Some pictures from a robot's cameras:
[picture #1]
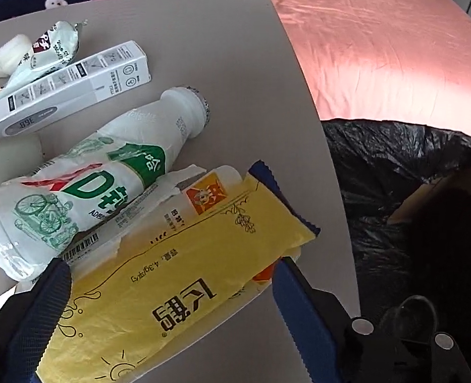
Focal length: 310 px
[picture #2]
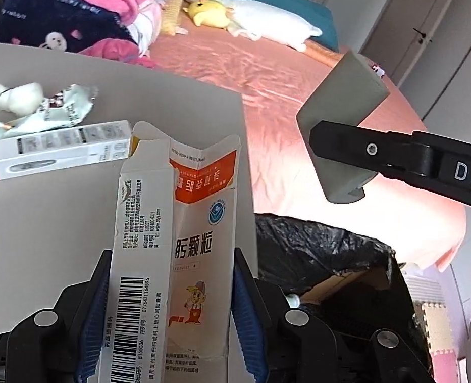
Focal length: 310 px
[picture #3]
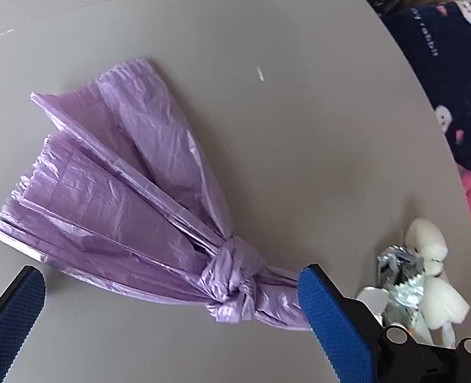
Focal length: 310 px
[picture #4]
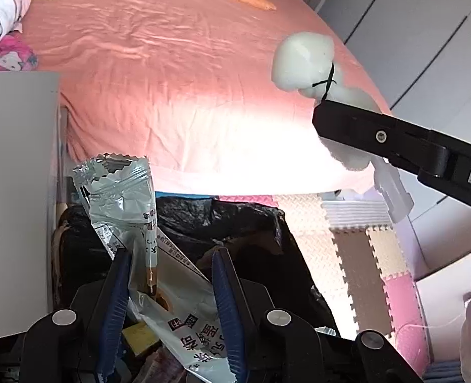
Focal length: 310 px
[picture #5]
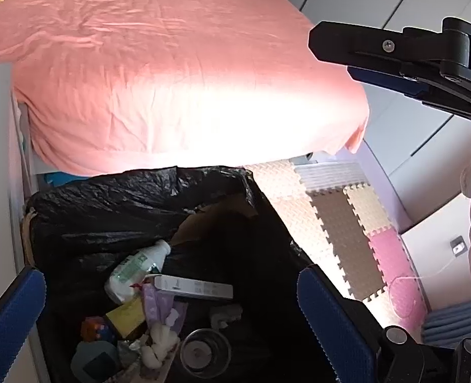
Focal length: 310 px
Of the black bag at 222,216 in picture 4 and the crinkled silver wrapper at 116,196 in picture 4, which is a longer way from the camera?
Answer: The black bag.
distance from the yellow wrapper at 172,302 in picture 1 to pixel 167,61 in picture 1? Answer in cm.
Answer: 19.9 centimeters.
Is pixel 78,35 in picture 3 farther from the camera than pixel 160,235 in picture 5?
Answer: No.
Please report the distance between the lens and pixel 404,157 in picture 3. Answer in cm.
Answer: 21.3 centimeters.
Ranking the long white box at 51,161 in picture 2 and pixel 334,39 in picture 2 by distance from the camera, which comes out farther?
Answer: Pixel 334,39 in picture 2.
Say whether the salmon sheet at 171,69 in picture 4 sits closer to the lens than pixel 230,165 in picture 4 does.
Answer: Yes.
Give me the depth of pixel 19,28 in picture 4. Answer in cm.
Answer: 65.3 centimeters.
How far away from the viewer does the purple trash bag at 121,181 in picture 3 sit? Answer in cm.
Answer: 10.9 centimeters.
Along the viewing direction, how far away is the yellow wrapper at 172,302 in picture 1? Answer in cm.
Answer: 11.0 centimeters.
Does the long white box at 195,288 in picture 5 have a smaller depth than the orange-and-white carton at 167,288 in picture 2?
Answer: No.
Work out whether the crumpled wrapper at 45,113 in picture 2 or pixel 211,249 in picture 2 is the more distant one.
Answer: The crumpled wrapper at 45,113 in picture 2.
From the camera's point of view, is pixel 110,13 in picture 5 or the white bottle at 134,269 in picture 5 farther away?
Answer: Pixel 110,13 in picture 5.
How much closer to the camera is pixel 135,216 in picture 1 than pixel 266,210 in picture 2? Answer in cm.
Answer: 92.3 centimeters.
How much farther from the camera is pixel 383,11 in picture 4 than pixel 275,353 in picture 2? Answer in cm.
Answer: 185.8 centimeters.
